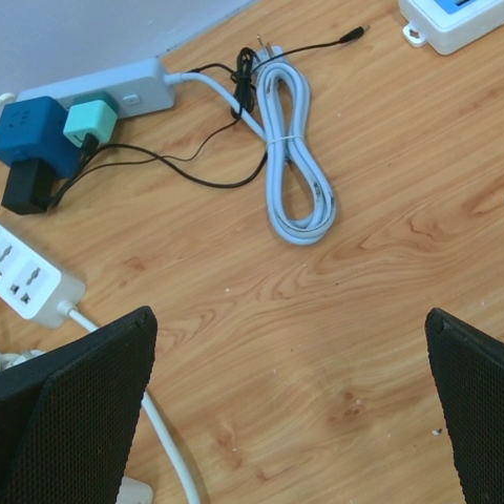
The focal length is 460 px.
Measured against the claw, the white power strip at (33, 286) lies left.
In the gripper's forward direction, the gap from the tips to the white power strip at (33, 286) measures 6 inches.
